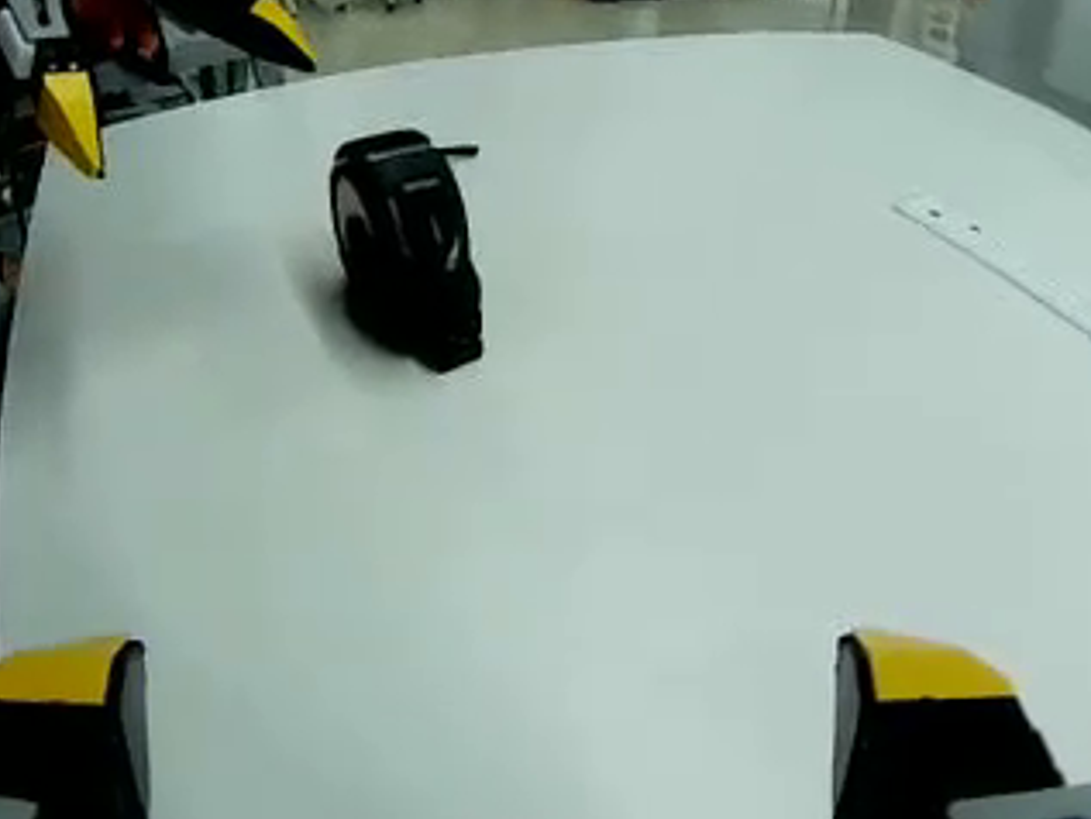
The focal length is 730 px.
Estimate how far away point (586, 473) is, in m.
0.27
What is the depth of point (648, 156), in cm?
52.8
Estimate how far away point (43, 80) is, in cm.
26.8
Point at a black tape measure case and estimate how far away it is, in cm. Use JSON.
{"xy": [394, 190], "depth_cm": 30.4}
